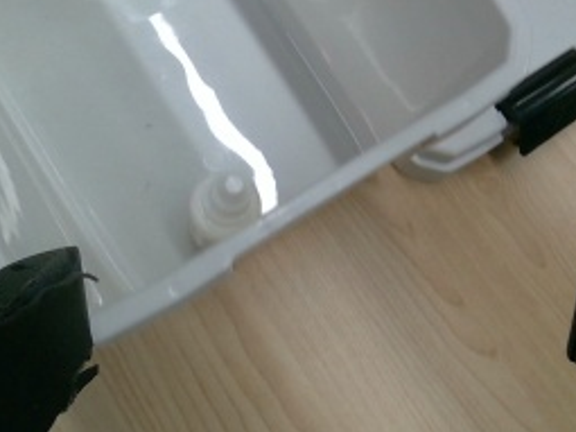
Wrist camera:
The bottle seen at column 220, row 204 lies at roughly 26 centimetres from the camera.
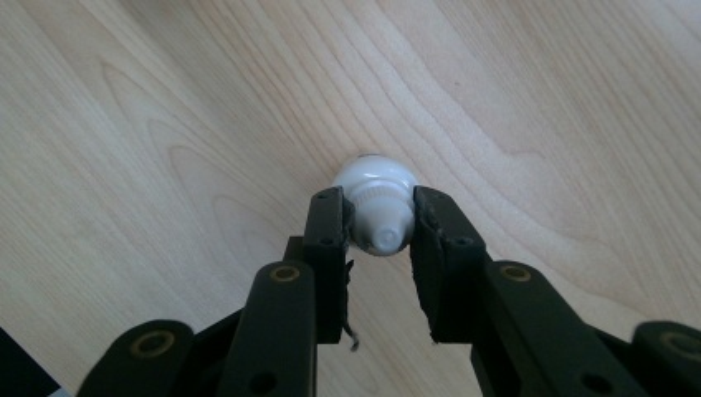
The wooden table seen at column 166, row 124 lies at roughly 16 centimetres from the camera.
